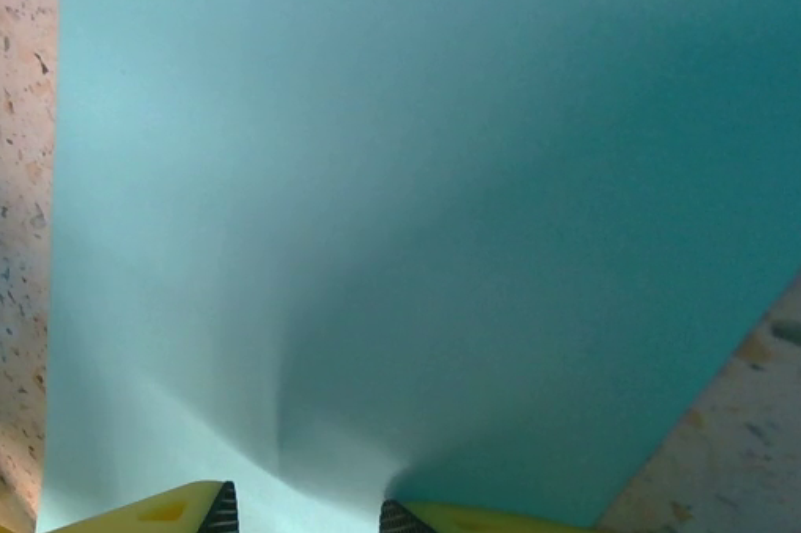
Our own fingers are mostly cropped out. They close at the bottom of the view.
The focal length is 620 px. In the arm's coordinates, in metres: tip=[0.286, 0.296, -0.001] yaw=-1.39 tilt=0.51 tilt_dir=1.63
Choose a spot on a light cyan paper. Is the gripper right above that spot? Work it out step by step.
Light cyan paper: pixel (438, 184)
Where the gripper would land: (335, 498)
Error right in the image: about 0.013 m
Error up in the image: about 0.051 m
Image right, in the arm's axes = (cos(yaw), sin(yaw)) = (cos(-1.39), sin(-1.39)) = (0.180, -0.984)
Image up, in the arm's axes = (-sin(yaw), cos(yaw)) = (0.984, 0.180)
Move = error right * image right + error up * image up = 0.013 * (0.180, -0.984) + 0.051 * (0.984, 0.180) = (0.053, -0.004) m
Target = tip + move = (0.286, 0.296) + (0.053, -0.004) = (0.339, 0.292) m
Length of the move = sqrt(0.053^2 + (-0.004)^2) = 0.053 m
Lined up (within 0.02 m)? 0.053 >= 0.02, so no
